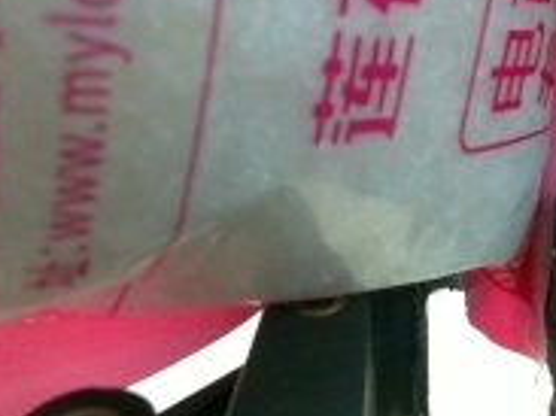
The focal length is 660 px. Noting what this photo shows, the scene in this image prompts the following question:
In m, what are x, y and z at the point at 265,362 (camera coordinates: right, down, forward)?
(-0.001, 0.015, 0.066)

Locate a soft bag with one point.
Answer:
[156, 44]

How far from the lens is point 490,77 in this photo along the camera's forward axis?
64 millimetres

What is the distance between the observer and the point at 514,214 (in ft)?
0.253

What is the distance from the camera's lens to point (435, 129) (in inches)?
2.57

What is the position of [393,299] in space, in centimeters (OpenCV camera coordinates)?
(1.4, 1.1, 7.9)

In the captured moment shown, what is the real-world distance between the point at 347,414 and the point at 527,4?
0.139ft

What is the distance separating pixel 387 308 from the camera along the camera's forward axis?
79 millimetres

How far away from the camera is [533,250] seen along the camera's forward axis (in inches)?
3.29

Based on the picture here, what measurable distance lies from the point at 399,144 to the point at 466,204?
14mm

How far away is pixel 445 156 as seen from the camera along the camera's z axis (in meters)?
0.068

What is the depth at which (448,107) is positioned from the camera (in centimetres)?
6.4

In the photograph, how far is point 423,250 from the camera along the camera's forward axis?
0.075 metres
